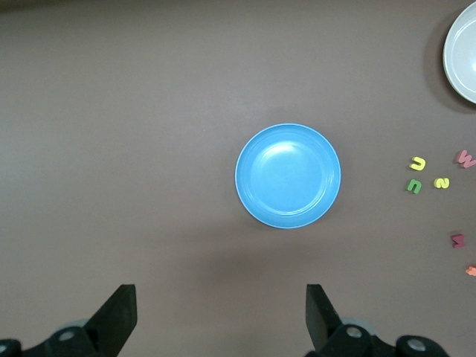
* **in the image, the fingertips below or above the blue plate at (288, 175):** below
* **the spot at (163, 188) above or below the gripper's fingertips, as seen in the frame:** above
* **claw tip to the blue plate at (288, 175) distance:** 411 millimeters
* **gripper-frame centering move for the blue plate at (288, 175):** 102 millimeters right, then 40 millimeters up
